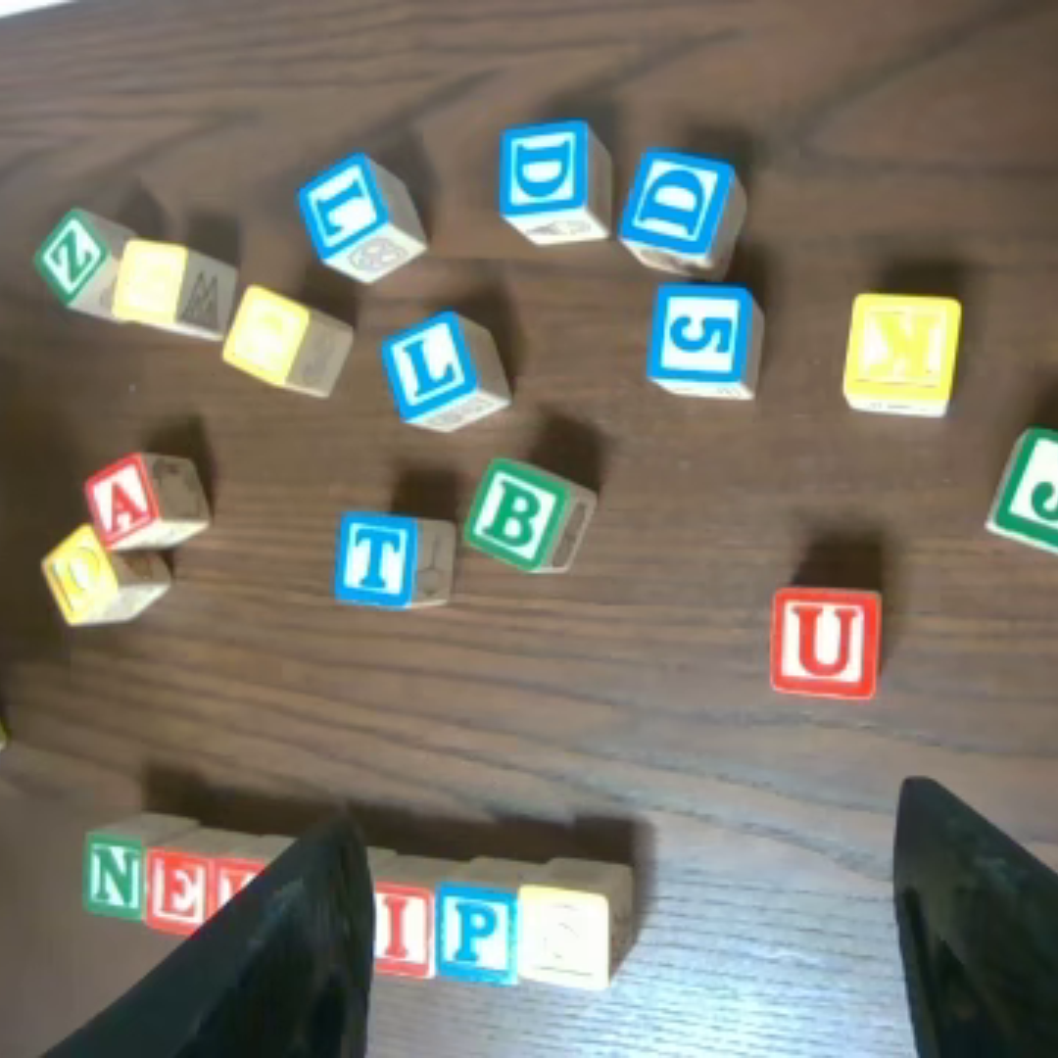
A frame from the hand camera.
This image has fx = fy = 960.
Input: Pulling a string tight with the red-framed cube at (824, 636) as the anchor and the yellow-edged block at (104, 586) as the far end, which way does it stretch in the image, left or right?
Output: left
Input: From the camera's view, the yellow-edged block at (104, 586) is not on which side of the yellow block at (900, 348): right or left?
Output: right
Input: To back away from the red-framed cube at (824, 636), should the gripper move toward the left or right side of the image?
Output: left
